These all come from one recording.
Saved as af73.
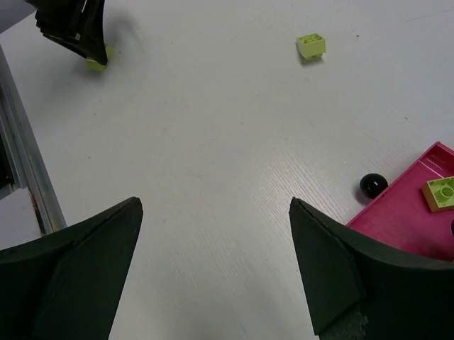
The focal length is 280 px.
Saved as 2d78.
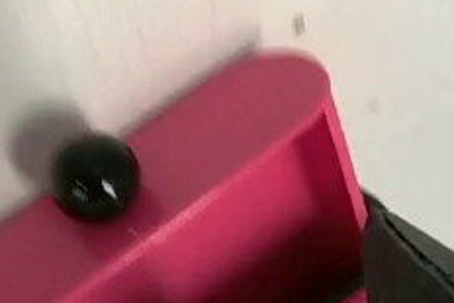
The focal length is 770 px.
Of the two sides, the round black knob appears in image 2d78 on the left.
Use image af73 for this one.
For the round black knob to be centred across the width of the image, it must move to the left.
